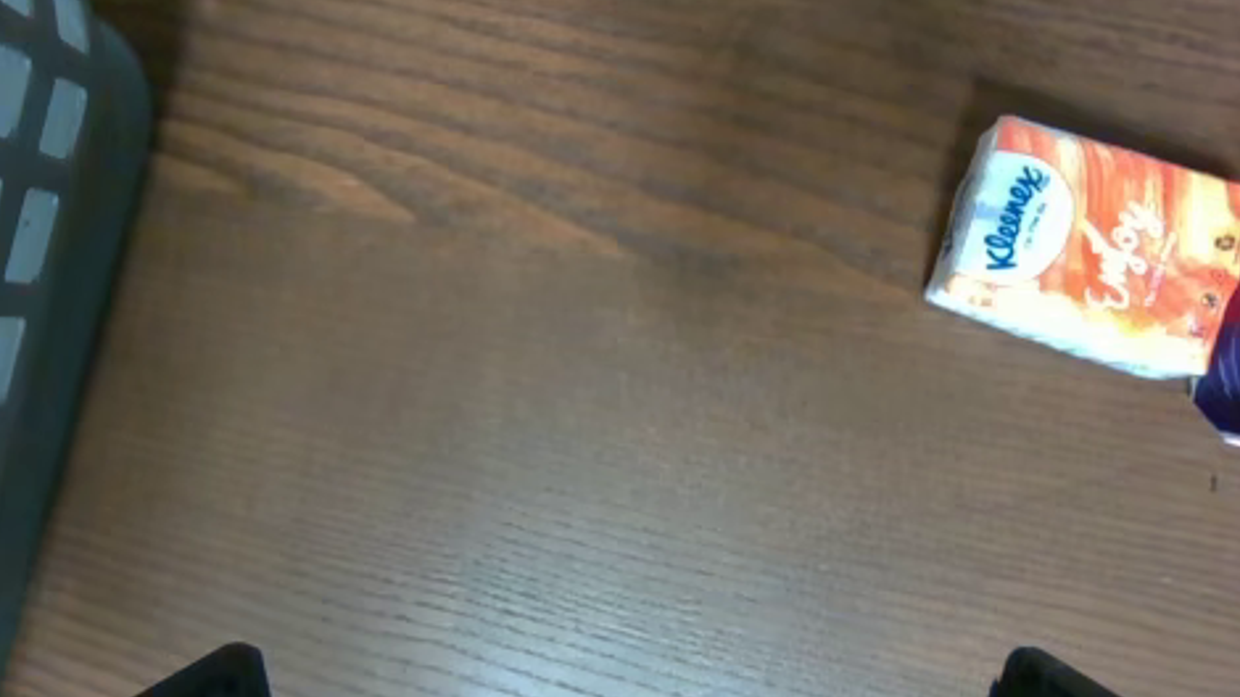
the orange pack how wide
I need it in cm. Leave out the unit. 7.6
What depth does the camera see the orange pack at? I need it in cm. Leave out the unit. 22.9
